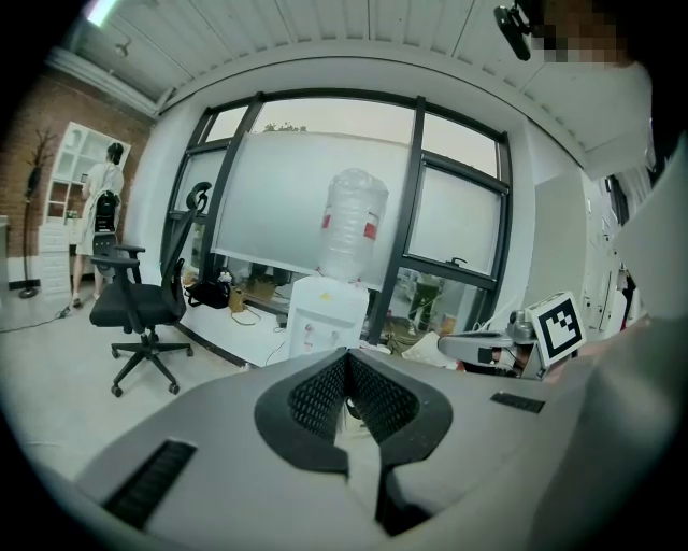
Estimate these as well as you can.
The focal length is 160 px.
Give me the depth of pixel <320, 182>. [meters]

~1.204 m

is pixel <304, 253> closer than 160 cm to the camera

yep

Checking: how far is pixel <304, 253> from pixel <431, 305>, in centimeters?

~112.7 cm

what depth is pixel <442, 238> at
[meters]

~1.149 m

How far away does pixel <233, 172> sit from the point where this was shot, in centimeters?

~127.4 cm

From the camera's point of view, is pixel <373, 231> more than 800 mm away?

nope

